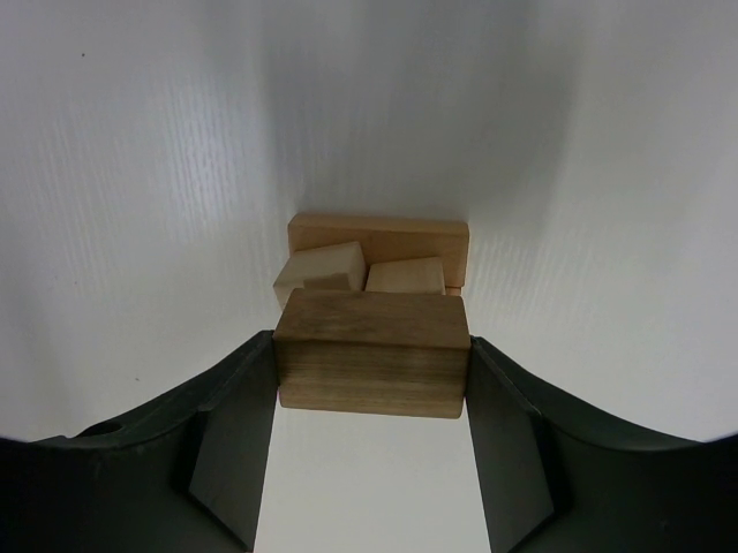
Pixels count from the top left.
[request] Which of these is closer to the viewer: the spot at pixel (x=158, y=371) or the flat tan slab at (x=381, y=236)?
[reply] The flat tan slab at (x=381, y=236)
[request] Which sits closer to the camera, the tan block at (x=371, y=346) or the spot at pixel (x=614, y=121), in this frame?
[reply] The tan block at (x=371, y=346)
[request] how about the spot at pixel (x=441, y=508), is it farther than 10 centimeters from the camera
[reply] Yes
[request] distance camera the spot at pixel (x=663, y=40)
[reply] Approximately 15.5 centimeters
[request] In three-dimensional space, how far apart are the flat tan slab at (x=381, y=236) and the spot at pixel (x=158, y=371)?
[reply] Approximately 15.3 centimeters
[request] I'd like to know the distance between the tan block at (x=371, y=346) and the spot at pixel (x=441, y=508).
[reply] Approximately 19.7 centimeters
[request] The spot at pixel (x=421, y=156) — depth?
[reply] Approximately 18.1 centimeters
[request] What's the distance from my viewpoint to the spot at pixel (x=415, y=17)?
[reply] Approximately 15.9 centimeters
